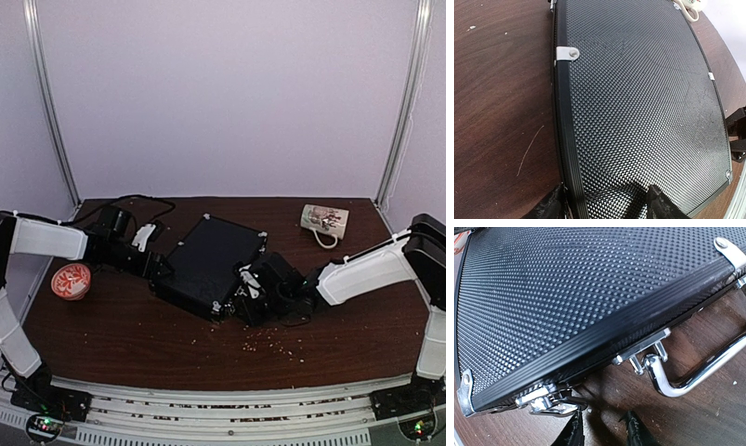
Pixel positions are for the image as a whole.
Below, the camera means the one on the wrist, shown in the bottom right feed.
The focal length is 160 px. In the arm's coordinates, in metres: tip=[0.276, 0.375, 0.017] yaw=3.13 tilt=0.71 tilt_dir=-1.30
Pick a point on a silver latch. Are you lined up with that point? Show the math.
Silver latch: pixel (547, 402)
Going straight down, the gripper lands at: (606, 416)
Gap right in the image ≈ -0.014 m
Gap up in the image ≈ 0.017 m
Image right, in the arm's axes = (cos(yaw), sin(yaw)) = (cos(3.13), sin(3.13)) = (-1.000, 0.012)
Image up, in the arm's axes = (-sin(yaw), cos(yaw)) = (-0.012, -1.000)
Move = gap right × image right + gap up × image up = -0.014 × (-1.000, 0.012) + 0.017 × (-0.012, -1.000) = (0.014, -0.017) m
New position = tip + move = (0.276, 0.375) + (0.014, -0.017) = (0.290, 0.358) m
Distance to move = √(0.014² + (-0.017)²) = 0.022 m
Lined up (within 0.02 m)? 0.022 ≥ 0.02, so no
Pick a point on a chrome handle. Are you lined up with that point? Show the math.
Chrome handle: pixel (691, 380)
Going straight down, the gripper lands at: (606, 416)
Gap right in the image ≈ 0.057 m
Gap up in the image ≈ 0.022 m
Image right, in the arm's axes = (cos(yaw), sin(yaw)) = (cos(3.13), sin(3.13)) = (-1.000, 0.012)
Image up, in the arm's axes = (-sin(yaw), cos(yaw)) = (-0.012, -1.000)
Move = gap right × image right + gap up × image up = 0.057 × (-1.000, 0.012) + 0.022 × (-0.012, -1.000) = (-0.057, -0.021) m
New position = tip + move = (0.276, 0.375) + (-0.057, -0.021) = (0.219, 0.354) m
Distance to move = √((-0.057)² + (-0.021)²) = 0.061 m
Lined up (within 0.02 m)? 0.061 ≥ 0.02, so no
